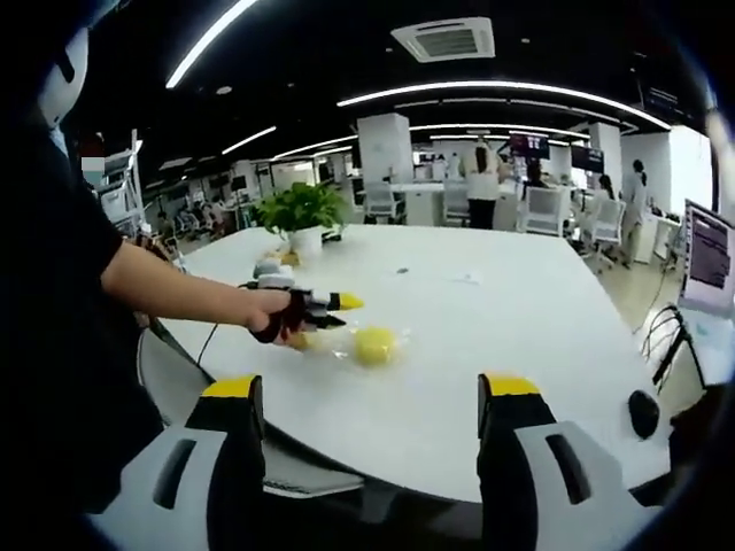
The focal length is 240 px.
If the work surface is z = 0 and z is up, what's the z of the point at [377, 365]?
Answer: Approximately 0.0 inches.
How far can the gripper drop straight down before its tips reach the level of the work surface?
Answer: Approximately 8.9 inches.
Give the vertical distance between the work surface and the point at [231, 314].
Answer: Approximately 6.8 inches.
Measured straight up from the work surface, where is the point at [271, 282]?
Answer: Approximately 6.9 inches.
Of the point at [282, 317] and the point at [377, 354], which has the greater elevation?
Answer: The point at [282, 317].
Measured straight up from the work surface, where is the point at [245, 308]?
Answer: Approximately 6.7 inches.
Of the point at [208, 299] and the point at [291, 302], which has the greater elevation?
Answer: The point at [208, 299].
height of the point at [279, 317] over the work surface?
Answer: Approximately 4.9 inches.
